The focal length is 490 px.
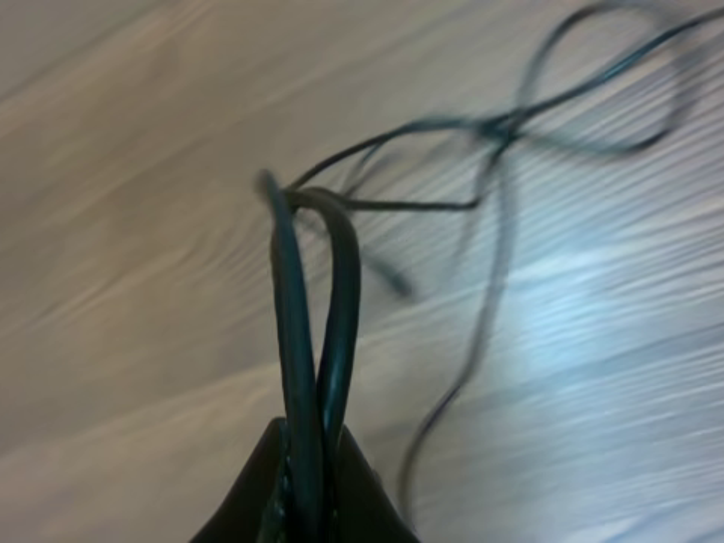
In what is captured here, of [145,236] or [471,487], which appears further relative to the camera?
[145,236]

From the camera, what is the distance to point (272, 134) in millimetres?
413

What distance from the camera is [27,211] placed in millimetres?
466

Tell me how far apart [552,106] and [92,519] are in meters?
0.488

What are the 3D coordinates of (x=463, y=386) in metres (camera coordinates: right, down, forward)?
(0.068, 0.079, 0.342)

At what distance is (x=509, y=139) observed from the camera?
365 mm

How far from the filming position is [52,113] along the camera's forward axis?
0.482 meters

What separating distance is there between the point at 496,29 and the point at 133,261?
357 millimetres

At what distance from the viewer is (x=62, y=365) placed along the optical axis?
424 mm

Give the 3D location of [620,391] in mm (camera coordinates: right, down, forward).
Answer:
(161, 75, 321)

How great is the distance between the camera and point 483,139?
1.213 feet

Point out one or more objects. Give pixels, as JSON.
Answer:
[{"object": "cables", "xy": [498, 128]}]

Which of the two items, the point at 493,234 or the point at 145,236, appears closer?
the point at 493,234

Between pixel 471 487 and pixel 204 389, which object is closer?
pixel 471 487

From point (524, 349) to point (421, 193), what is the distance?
0.433 feet

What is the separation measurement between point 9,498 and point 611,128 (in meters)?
0.578

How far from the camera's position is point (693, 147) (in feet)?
1.104

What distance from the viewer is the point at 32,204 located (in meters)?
0.467
